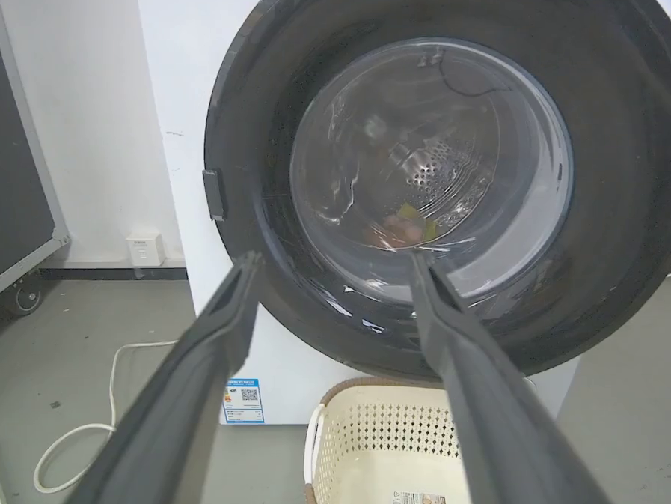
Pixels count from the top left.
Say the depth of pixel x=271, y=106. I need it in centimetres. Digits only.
40.7
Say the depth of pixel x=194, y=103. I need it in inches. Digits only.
16.3
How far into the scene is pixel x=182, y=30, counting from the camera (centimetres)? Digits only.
38.2
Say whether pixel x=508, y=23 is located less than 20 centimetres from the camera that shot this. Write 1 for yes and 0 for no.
0
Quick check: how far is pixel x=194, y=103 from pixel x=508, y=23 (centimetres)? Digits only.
33.8
